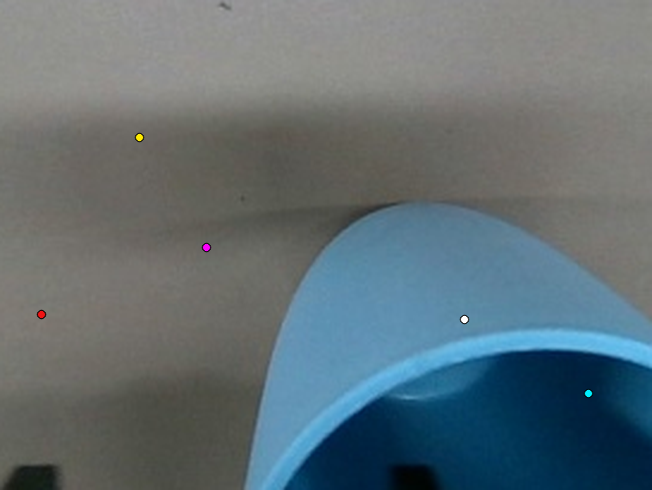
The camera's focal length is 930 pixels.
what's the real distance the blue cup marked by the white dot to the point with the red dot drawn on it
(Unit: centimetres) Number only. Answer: 13
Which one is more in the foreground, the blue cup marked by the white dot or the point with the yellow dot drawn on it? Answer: blue cup marked by the white dot
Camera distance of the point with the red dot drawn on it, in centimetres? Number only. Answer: 22
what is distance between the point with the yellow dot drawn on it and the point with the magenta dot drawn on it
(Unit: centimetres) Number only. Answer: 3
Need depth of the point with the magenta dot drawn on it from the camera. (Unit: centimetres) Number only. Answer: 22
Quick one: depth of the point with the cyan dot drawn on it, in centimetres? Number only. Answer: 19
